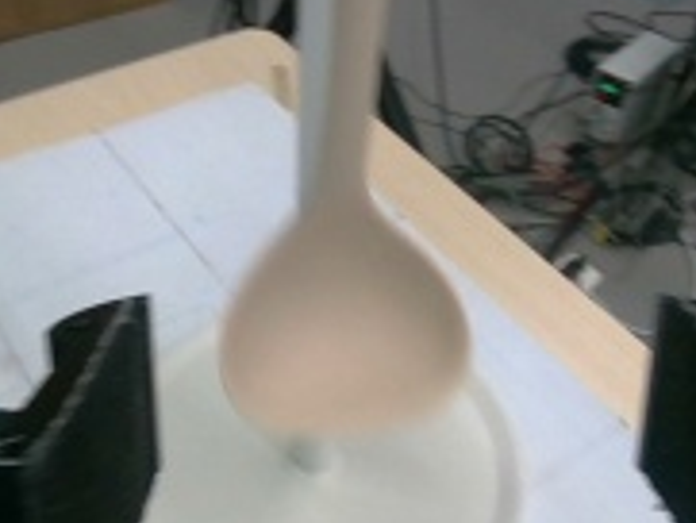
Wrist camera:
I wonder if pixel (121, 267) is further away from the camera than pixel (90, 28).
(A) No (B) Yes
Answer: (A) No
How far does the camera sit from pixel (586, 32)?
(A) 7 ft (B) 11 ft
Answer: (A) 7 ft
What's the z-distance of pixel (528, 278) from the camera? A rough figure will do.
Answer: 2 ft
Where along the depth axis is pixel (563, 121), counting from the camera?
(A) 6 ft (B) 10 ft
Answer: (A) 6 ft
Could you estimate how much farther pixel (632, 9) is from the camera than pixel (44, 413)?
(A) 30 ft (B) 15 ft (C) 3 ft (D) 7 ft
Answer: (D) 7 ft
Calculate the distance from pixel (90, 28) to pixel (121, 267).
(A) 5 ft (B) 2 ft (C) 1 ft
Answer: (A) 5 ft
